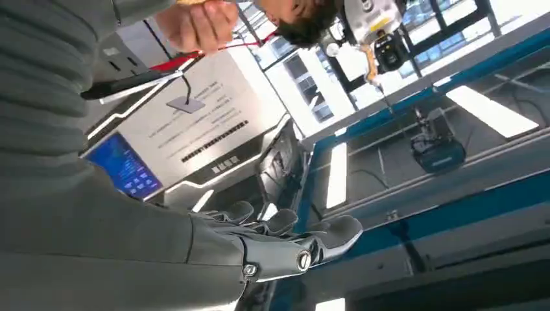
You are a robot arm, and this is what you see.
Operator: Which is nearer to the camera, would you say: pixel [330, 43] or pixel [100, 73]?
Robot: pixel [100, 73]
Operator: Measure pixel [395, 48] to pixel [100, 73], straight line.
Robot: 1.66 metres
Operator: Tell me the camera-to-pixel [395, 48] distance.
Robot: 1.79 metres
